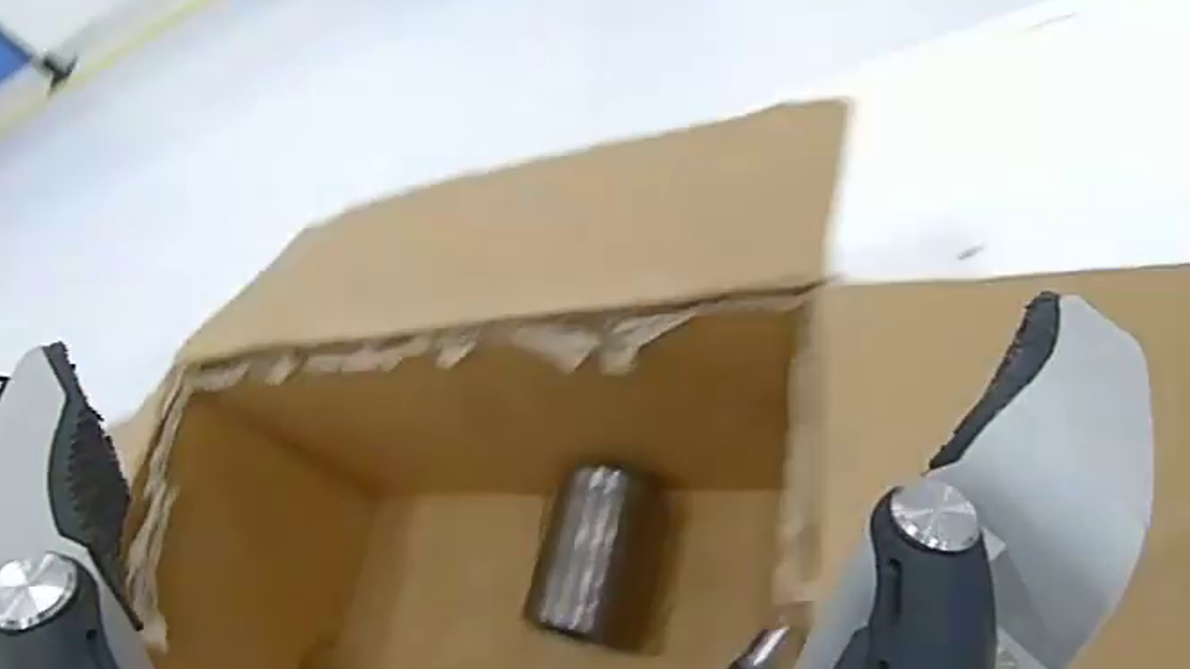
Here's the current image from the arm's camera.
To bring the box @ (343,467) to the cylinder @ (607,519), is the motion to the right or to the left in the image? -> right
Please say whether the cylinder is too wide for gripper fingers that open to 4 centimeters. -> yes
